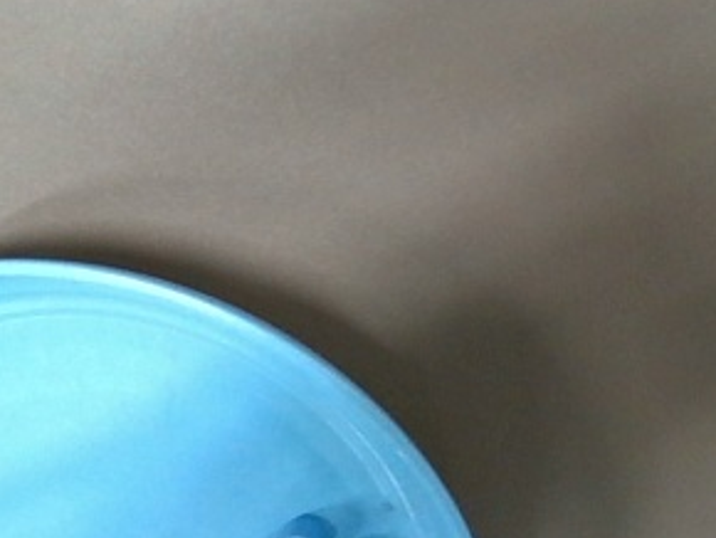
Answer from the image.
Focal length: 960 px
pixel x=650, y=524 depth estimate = 23cm
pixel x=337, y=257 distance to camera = 21cm
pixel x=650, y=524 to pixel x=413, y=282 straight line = 8cm
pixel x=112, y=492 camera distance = 23cm
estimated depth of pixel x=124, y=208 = 21cm
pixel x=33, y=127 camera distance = 21cm
